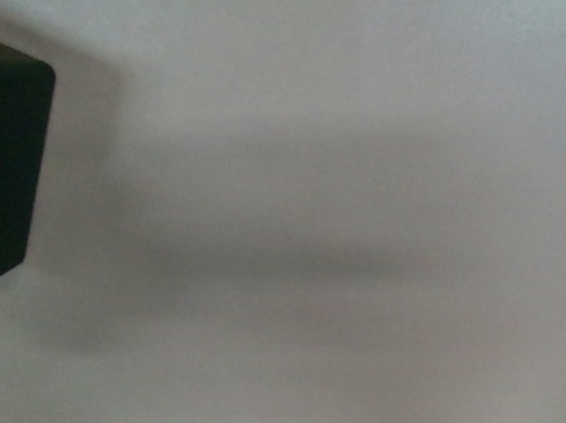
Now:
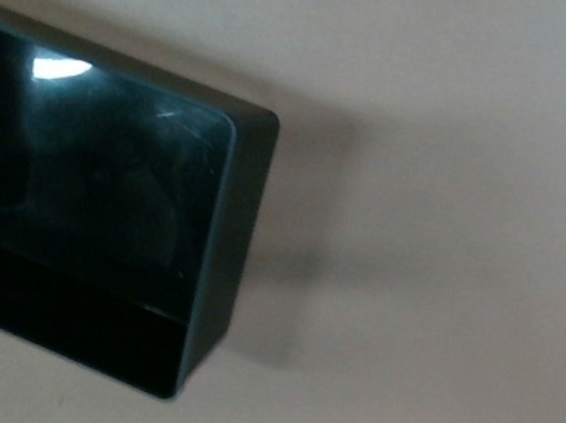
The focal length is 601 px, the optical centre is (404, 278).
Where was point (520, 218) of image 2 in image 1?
[261, 151]
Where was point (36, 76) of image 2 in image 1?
out of view
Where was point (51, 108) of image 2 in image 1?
out of view
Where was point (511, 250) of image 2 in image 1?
[258, 180]
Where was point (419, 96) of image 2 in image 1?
[168, 49]
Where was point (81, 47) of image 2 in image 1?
out of view
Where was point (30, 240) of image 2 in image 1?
out of view
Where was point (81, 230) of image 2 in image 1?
out of view
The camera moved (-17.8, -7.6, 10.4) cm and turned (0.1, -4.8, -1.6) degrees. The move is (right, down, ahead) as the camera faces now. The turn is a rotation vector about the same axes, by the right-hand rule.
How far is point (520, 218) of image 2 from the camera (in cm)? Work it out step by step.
Same point in image 1: (261, 151)
Lens distortion: small
Corrected for the turn = (261, 151) rotated by (-0.1, 4.8, 1.6) degrees = (317, 151)
Parallax in x = 317 - 520 = -203 px
Pixels from centre = 317 - 404 = -87 px
Depth = (focal length * move right - pixels from centre * move ahead) / parallax = (601 * (-17.8) - (-87) * 10.4) / (-203) = (-10697.8 - (-904.8)) / (-203) = -9793 / (-203) = 48.2 cm
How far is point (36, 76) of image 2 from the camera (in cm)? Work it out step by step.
Same point in image 1: out of view, so can't triangulate
Depth ~ 51.1 cm
